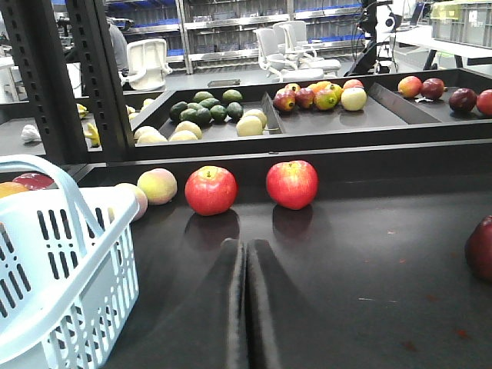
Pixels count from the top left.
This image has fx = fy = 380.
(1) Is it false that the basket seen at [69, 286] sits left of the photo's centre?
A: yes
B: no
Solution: B
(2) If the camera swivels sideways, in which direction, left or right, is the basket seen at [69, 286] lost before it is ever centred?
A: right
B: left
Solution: A
